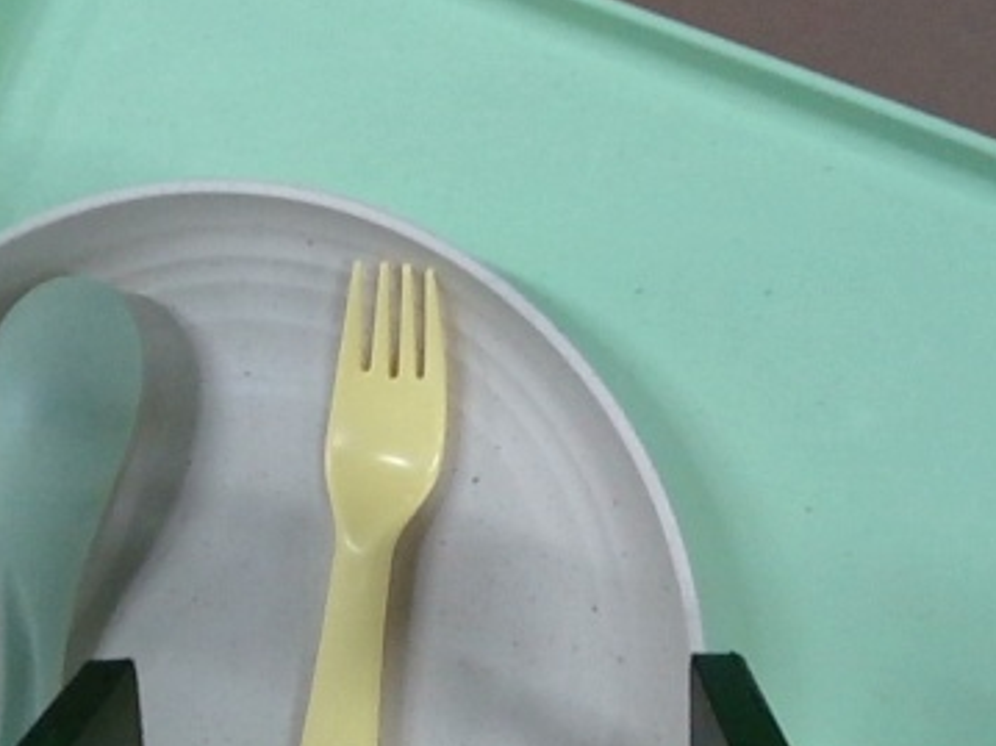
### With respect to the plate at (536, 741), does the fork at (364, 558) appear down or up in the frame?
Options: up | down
up

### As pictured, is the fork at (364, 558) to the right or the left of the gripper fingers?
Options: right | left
left

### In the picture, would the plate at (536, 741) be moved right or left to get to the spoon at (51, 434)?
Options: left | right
left

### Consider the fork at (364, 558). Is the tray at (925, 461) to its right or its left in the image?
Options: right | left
right

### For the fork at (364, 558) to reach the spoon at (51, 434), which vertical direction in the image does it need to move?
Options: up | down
up

